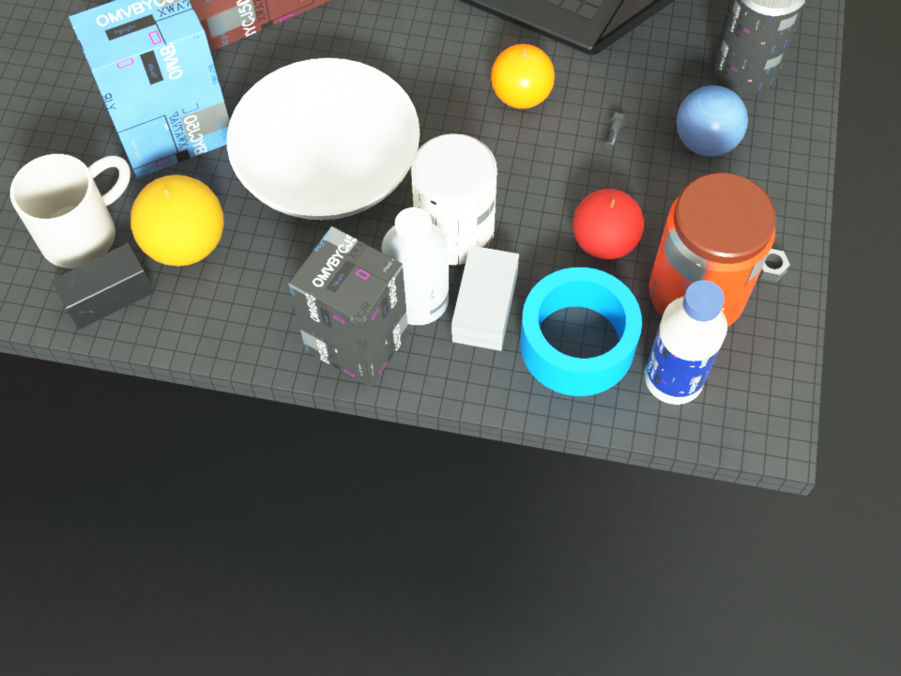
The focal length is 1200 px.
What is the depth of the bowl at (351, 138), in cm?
112.5
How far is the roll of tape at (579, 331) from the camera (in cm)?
105.0
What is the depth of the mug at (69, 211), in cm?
111.4
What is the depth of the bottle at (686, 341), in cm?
95.2
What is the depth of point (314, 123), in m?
1.184
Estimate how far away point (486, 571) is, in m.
1.922
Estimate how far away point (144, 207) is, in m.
1.064
